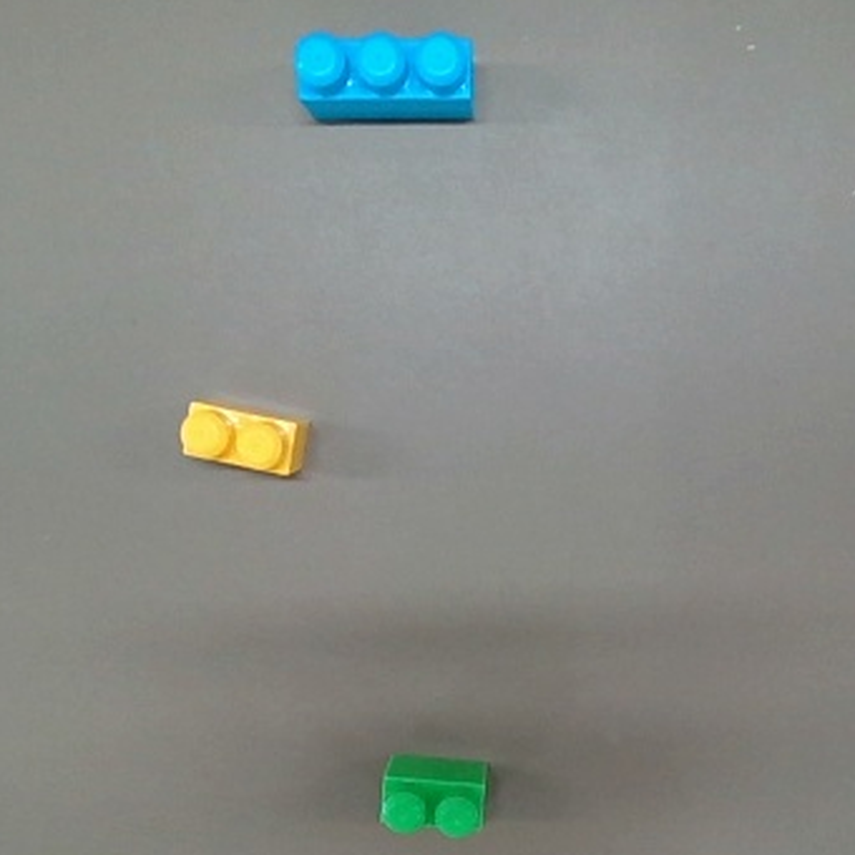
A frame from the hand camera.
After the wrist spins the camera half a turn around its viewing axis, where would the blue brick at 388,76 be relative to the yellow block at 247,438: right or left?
left
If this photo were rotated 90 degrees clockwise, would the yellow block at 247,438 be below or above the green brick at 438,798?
above
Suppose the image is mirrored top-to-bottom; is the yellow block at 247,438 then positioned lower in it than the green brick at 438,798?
yes
